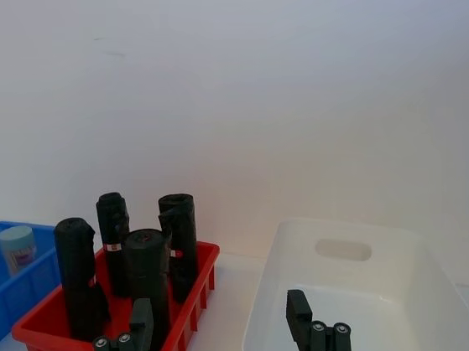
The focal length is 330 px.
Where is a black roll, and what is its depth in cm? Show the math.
Location: (87, 307)
Edge pixels: (62, 282), (95, 277)
Apparent size = √((95 − 62)² + (282 − 277)²) = 33 px
Real size ≈ 3.7 cm
Distance = focal length × real size ÷ apparent size = 330 × 3.7 ÷ 33 = 37.0 cm
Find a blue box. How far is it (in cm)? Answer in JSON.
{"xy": [7, 297], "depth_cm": 42.5}
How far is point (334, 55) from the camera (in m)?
0.458
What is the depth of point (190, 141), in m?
0.566
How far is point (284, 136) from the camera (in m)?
0.519
